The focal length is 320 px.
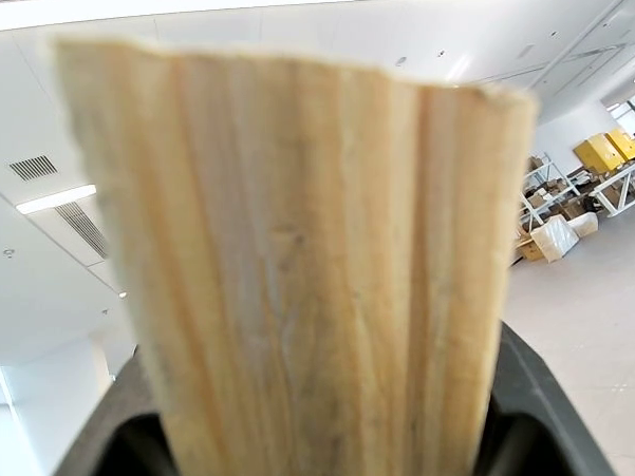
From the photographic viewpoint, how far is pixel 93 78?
0.042 metres

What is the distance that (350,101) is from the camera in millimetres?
45

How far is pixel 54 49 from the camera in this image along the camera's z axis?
4.1cm

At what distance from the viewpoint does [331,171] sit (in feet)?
0.151

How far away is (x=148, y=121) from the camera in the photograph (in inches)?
1.70

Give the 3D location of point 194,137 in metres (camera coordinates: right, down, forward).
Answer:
(-0.016, -0.013, 0.044)

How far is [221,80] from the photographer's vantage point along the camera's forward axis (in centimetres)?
4.3

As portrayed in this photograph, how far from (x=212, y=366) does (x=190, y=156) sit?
33mm

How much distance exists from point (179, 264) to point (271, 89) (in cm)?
2.8

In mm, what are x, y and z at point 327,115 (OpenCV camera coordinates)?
(1, -17, 45)

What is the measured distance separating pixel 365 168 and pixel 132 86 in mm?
32

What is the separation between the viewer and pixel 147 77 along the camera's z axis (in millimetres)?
42

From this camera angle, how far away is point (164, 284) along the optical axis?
0.157 feet

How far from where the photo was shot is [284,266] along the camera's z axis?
0.160 ft

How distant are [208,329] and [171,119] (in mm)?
31

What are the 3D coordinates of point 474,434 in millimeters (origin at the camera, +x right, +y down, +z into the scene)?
(28, 35, 55)
